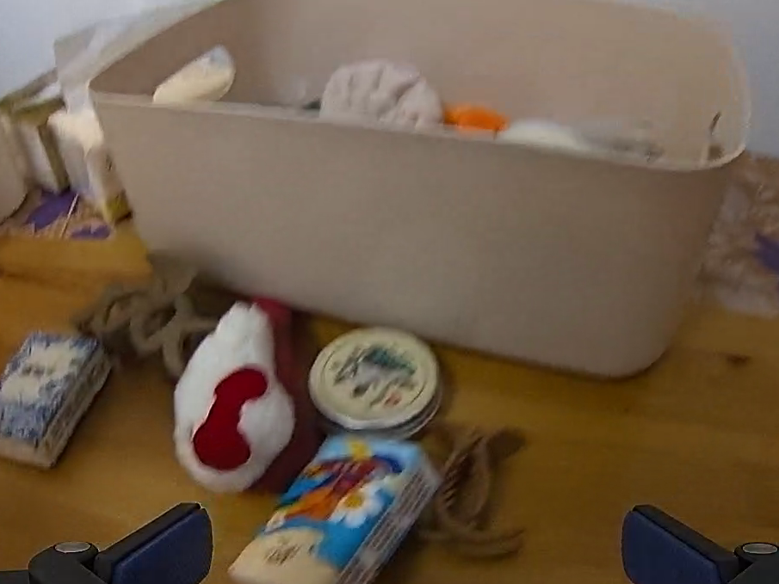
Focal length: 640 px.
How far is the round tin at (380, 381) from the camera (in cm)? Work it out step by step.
True size ≈ 5.2 cm
Endpoints: (310, 371), (443, 390)
Size in the image = √((443 − 310)² + (390 − 371)²) = 134 px
Depth = focal length × true size ÷ size in the image = 640 × 5.2 ÷ 134 = 24.8 cm
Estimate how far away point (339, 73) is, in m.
0.352
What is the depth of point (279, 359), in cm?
23.3
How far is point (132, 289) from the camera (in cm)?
27.2
